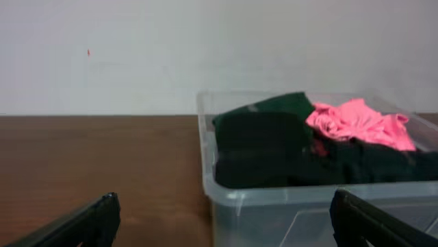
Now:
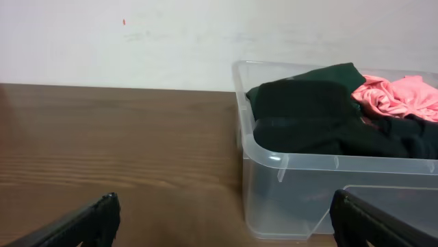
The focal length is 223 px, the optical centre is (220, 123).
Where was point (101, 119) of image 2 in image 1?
[66, 152]
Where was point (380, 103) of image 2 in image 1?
[328, 128]
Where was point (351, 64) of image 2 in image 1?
[303, 93]
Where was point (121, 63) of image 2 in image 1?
[86, 92]
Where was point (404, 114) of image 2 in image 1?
[349, 137]
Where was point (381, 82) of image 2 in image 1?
[329, 109]
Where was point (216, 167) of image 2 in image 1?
[186, 196]
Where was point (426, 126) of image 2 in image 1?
[364, 151]
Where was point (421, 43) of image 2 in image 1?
[364, 66]
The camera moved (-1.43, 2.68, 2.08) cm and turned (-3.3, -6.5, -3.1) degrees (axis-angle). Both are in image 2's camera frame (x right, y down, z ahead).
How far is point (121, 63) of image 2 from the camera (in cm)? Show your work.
Match in image 1: (86, 92)
Lens distortion: small
Without the rotation = (86, 92) rotated by (3.3, 6.5, 3.1) degrees = (119, 75)
Disparity in y = 75 − 63 = 12 px
Pixels from centre = 75 − 123 = -48 px
Depth = (focal length × move down − pixels from centre × move ahead) / disparity = (223 × 2.68 − (-48) × 2.08) / 12 = (597.64 − (-99.84)) / 12 = 697.48 / 12 = 58.1 cm
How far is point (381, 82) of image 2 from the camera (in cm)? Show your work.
Match in image 1: (329, 109)
Lens distortion: small
Without the rotation = (329, 109) rotated by (3.3, 6.5, 3.1) degrees = (364, 102)
Disparity in y = 102 − 82 = 20 px
Pixels from centre = 102 − 123 = -21 px
Depth = (focal length × move down − pixels from centre × move ahead) / disparity = (223 × 2.68 − (-21) × 2.08) / 20 = (597.64 − (-43.68)) / 20 = 641.32 / 20 = 32.1 cm
